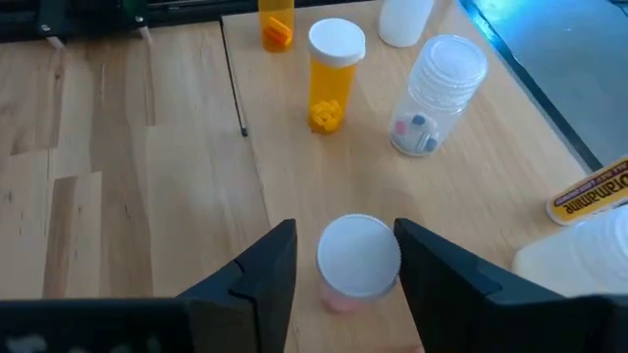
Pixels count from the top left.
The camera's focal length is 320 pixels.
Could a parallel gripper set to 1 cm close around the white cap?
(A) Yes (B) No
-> (B) No
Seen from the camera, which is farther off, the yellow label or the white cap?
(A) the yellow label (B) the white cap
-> (A) the yellow label
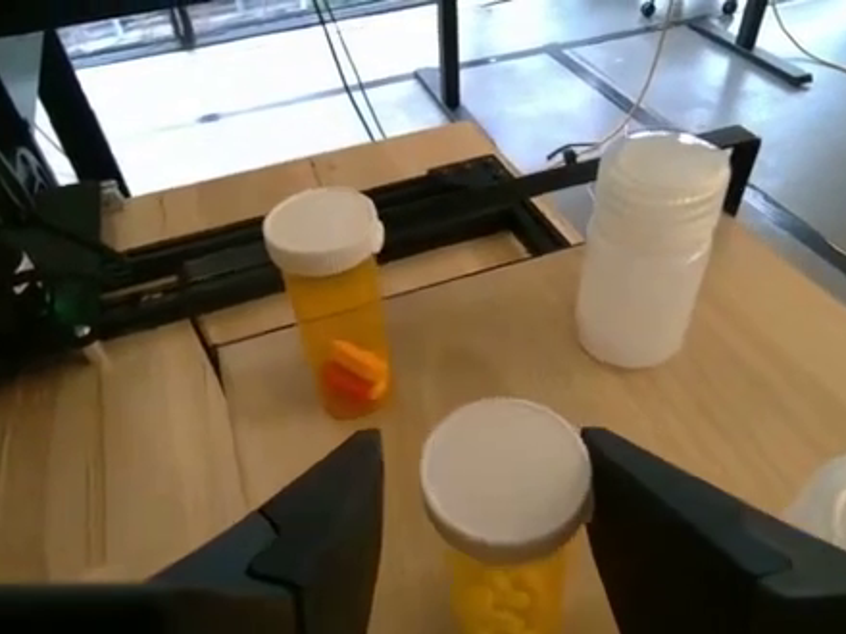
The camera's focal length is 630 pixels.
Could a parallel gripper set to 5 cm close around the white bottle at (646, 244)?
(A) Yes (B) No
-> (A) Yes
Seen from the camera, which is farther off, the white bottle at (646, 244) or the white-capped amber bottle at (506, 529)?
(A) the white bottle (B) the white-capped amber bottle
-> (A) the white bottle
